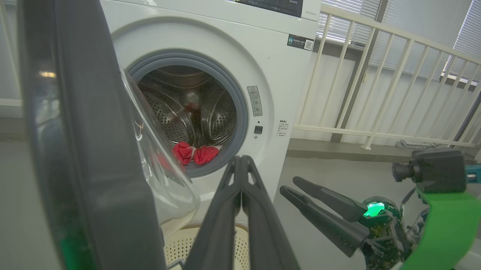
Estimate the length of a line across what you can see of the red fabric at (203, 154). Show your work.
Physical span ~ 7.3 cm
Opposite edges: (194, 161), (215, 147)
Span in pixels = sqrt((215 - 194)**2 + (161 - 147)**2) = 25 px
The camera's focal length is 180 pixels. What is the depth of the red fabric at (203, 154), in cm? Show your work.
Distance from the camera = focal length * physical span / span in pixels = 180 * 7.3 / 25 = 52.6 cm
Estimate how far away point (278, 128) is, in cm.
49.6
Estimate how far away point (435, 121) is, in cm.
166.6
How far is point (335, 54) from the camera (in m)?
1.348
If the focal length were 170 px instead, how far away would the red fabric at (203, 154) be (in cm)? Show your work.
Distance from the camera = focal length * physical span / span in pixels = 170 * 7.3 / 25 = 49.6 cm
